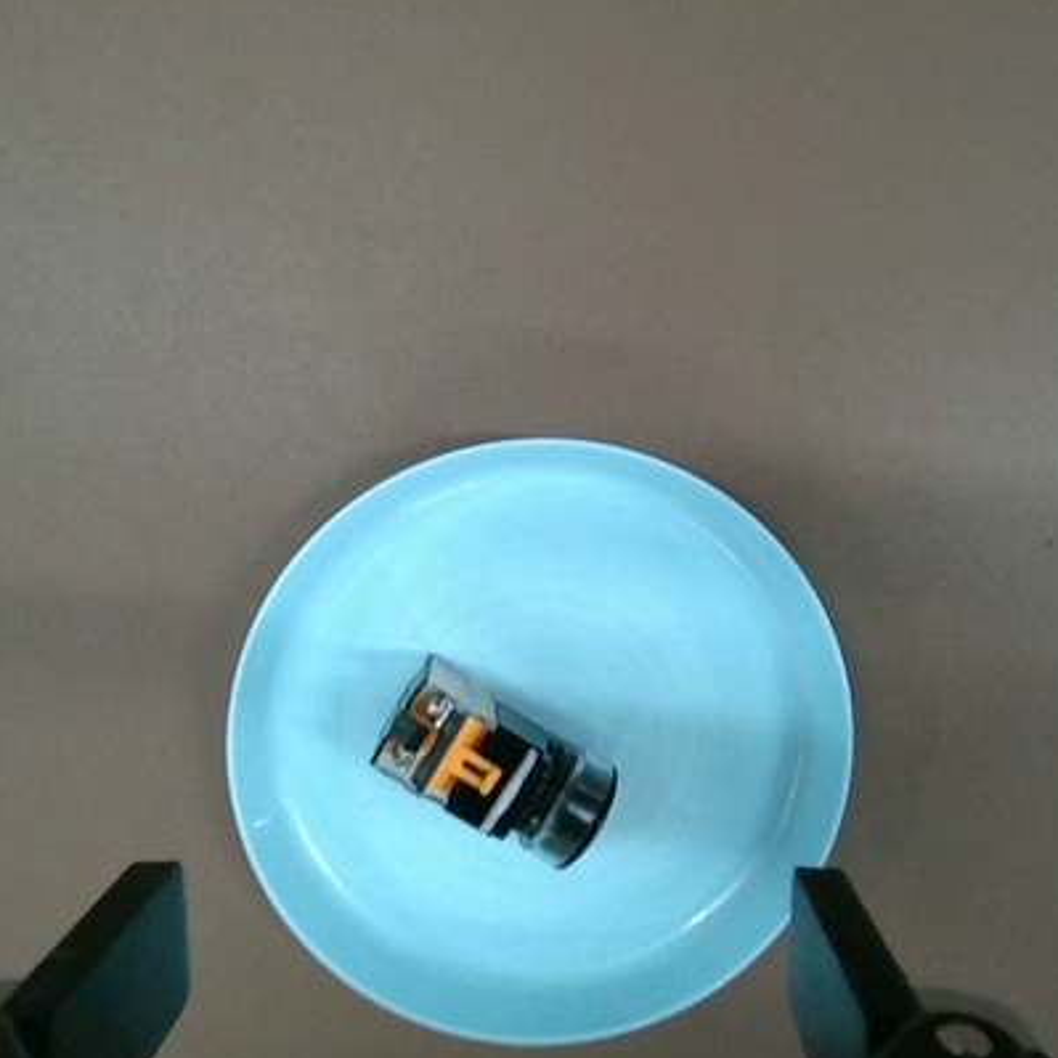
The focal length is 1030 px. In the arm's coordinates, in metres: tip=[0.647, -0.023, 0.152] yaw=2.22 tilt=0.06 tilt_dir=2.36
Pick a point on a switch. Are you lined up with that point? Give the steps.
Switch: at (491, 764)
Spot straight below the gripper: (490, 720)
Error right in the image ≈ 0.000 m
Error up in the image ≈ -0.012 m
Image right, in the arm's axes = (cos(yaw), sin(yaw)) = (cos(2.22), sin(2.22)) = (-0.605, 0.797)
Image up, in the arm's axes = (-sin(yaw), cos(yaw)) = (-0.797, -0.605)
Move = error right × image right + error up × image up = 0.000 × (-0.605, 0.797) + (-0.012) × (-0.797, -0.605) = (0.010, 0.007) m
Goal = tip + move = (0.647, -0.023) + (0.010, 0.007) = (0.657, -0.016) m
Distance to move = √(0.010² + 0.007²) = 0.012 m
Lined up (within 0.02 m)? 0.012 < 0.02, so yes
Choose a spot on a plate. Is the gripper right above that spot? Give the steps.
Plate: at (624, 576)
Spot straight below the gripper: (490, 720)
Error right in the image ≈ 0.041 m
Error up in the image ≈ 0.036 m
Image right, in the arm's axes = (cos(yaw), sin(yaw)) = (cos(2.22), sin(2.22)) = (-0.605, 0.797)
Image up, in the arm's axes = (-sin(yaw), cos(yaw)) = (-0.797, -0.605)
Move = error right × image right + error up × image up = 0.041 × (-0.605, 0.797) + 0.036 × (-0.797, -0.605) = (-0.053, 0.011) m
Goal = tip + move = (0.647, -0.023) + (-0.053, 0.011) = (0.594, -0.012) m
Distance to move = √((-0.053)² + 0.011²) = 0.054 m
Lined up (within 0.02 m)? 0.054 ≥ 0.02, so no
